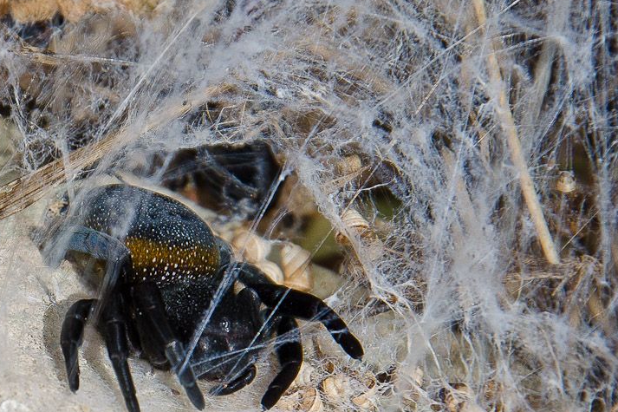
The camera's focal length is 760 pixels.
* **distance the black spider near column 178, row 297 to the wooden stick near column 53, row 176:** 1 centimetre
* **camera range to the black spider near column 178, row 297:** 5 centimetres
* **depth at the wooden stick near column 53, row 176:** 5 centimetres
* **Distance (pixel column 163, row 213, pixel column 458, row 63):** 2 centimetres
